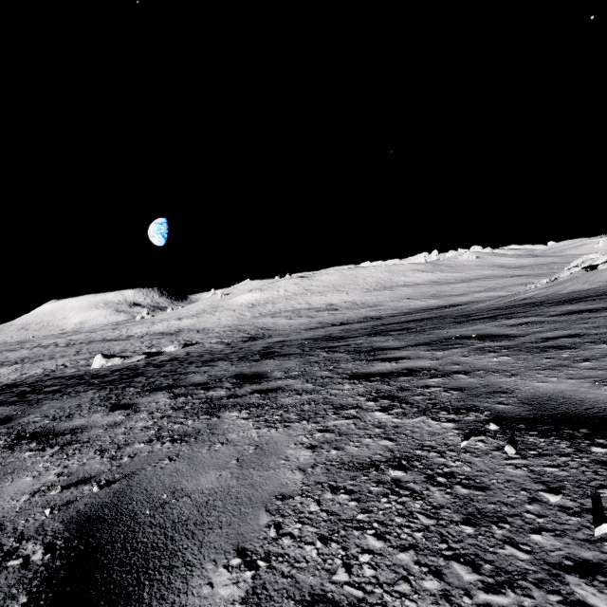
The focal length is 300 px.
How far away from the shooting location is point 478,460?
1541 mm

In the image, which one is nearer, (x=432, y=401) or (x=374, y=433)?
(x=374, y=433)

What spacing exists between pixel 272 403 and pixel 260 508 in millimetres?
1862

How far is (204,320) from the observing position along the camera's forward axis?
6475 cm

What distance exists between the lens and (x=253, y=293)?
78688 mm

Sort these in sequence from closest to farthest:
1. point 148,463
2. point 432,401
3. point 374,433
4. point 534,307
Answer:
point 374,433
point 148,463
point 432,401
point 534,307

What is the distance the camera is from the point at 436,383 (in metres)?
3.00

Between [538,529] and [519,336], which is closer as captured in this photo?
[538,529]

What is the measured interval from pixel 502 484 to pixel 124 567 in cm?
161

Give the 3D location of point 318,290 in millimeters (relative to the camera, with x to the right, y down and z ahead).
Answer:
(3466, -3019, 71562)

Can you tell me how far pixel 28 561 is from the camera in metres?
1.35

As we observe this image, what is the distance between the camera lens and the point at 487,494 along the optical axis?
128 centimetres

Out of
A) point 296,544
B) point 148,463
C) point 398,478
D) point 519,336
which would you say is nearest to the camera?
point 296,544

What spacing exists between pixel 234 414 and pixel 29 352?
73776mm

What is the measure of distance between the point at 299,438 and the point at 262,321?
4862 centimetres

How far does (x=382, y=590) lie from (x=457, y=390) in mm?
2093

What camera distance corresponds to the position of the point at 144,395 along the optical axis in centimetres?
520

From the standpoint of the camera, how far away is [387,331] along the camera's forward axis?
9797 mm

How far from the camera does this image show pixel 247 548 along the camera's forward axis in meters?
1.20

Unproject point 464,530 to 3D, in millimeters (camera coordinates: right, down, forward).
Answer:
(586, 828, 1106)

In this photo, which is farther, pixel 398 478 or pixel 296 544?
pixel 398 478

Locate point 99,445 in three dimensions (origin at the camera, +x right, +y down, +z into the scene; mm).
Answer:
(-1931, 1340, 2867)

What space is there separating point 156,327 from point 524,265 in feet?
294
